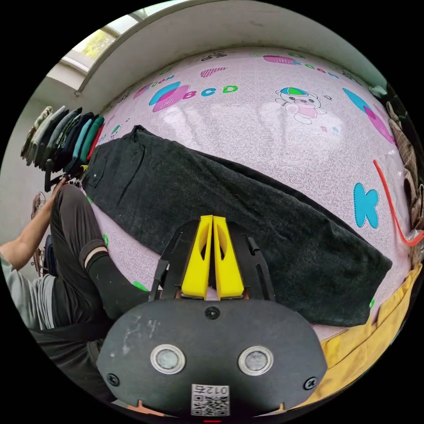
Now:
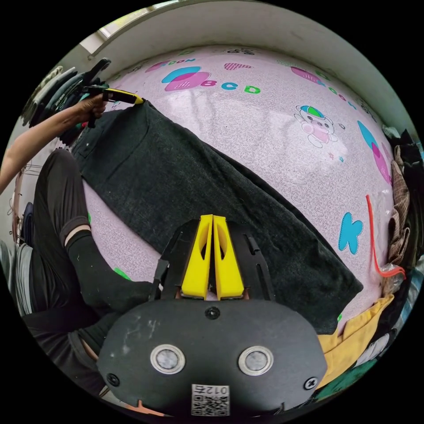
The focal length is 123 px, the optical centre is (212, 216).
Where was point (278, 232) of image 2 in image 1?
[282, 220]
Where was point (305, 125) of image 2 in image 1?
[289, 106]
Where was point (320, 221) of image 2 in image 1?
[328, 199]
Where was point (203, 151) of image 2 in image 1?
[192, 158]
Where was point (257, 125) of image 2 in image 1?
[240, 120]
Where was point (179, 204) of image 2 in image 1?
[180, 212]
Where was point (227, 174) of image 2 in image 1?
[218, 174]
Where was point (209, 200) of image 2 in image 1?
[205, 202]
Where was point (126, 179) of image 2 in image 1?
[132, 199]
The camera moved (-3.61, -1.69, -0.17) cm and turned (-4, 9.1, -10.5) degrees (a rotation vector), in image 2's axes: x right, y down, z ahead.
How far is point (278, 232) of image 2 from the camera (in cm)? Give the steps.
Same point in image 1: (282, 220)
Lens distortion: too large to triangulate
Estimated depth: about 20.3 cm
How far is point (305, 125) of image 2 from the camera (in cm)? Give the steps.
Same point in image 1: (289, 106)
Lens distortion: too large to triangulate
Estimated depth: about 21.2 cm
